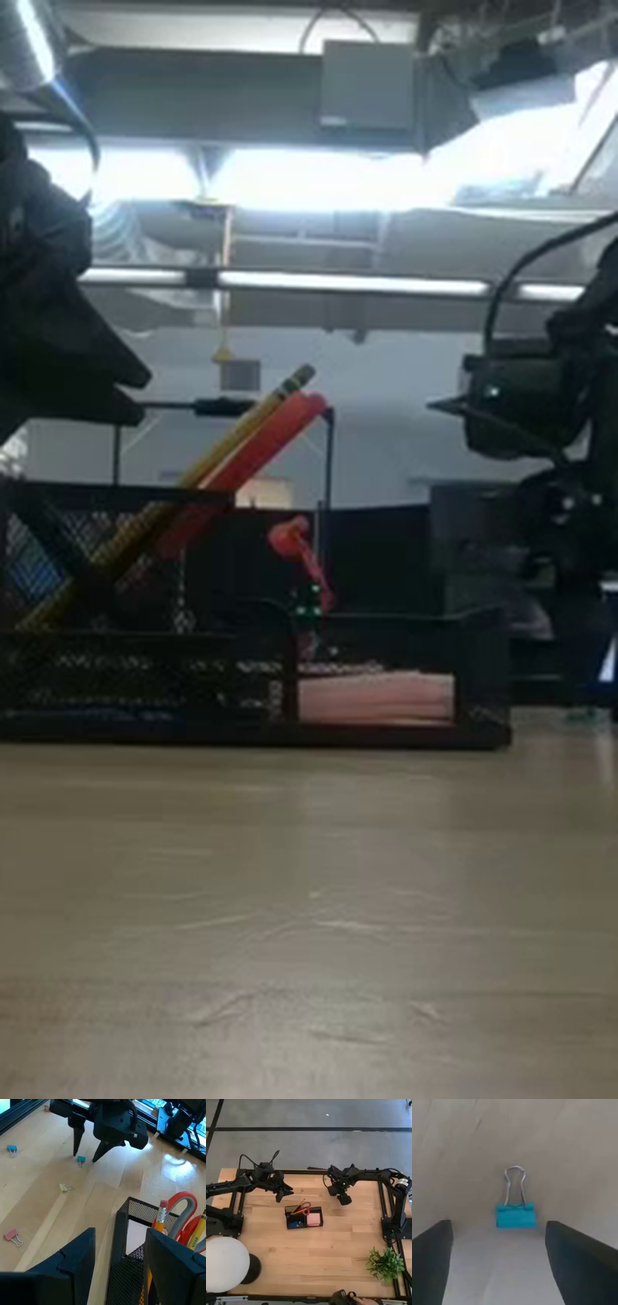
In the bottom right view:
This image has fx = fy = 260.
Question: Determine the distance from the point at <564, 1128> to the blue clip at pixel <515, 1213>. Use cm. No need to be exact. Format: JSON
Answer: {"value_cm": 4}

Question: Judge whether the point at <429, 1131> lies more than 5 cm away from the camera. Format: JSON
Answer: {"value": true}

Question: Looking at this photo, what's the depth of the blue clip at pixel <515, 1213>, in cm? No need to be exact. Format: JSON
Answer: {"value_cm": 11}

